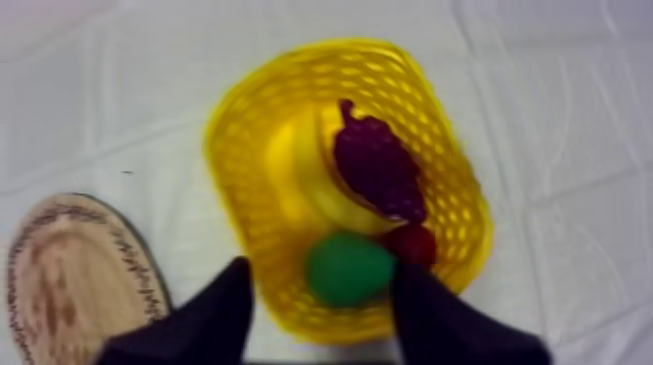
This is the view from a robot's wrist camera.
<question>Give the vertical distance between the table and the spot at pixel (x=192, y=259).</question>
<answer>0.0 cm</answer>
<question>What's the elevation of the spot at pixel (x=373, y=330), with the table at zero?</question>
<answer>10.1 cm</answer>
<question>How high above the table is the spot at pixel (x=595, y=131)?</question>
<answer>0.0 cm</answer>
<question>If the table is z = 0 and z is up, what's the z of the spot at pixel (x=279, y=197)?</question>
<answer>2.0 cm</answer>
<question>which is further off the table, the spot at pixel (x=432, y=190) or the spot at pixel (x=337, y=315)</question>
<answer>the spot at pixel (x=337, y=315)</answer>
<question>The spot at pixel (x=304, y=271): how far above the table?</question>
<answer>5.3 cm</answer>
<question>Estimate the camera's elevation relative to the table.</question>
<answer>36.8 cm</answer>
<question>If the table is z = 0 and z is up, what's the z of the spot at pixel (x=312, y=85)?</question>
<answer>6.2 cm</answer>
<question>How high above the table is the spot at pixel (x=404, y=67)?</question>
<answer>9.8 cm</answer>
